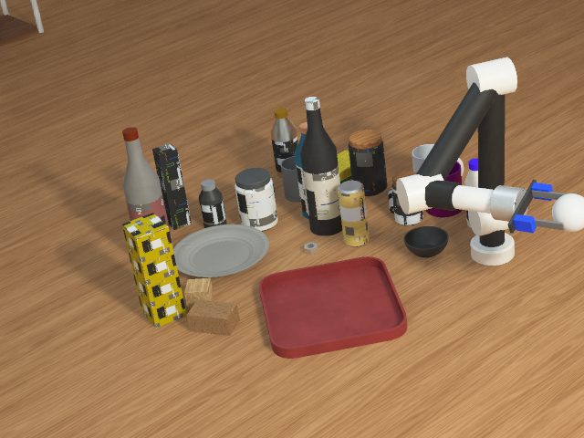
As the crow flies, the can seen at [353, 213] to the ball seen at [569, 212] is 0.59 meters.
The depth of the jar seen at [368, 161] is 2.43 meters.
Ranking the ball seen at [569, 212] and the can seen at [353, 213] by depth, the farther comes out as the can.
The segment joining the jar seen at [368, 161] and the bottle seen at [212, 204] has a length of 0.36 meters.
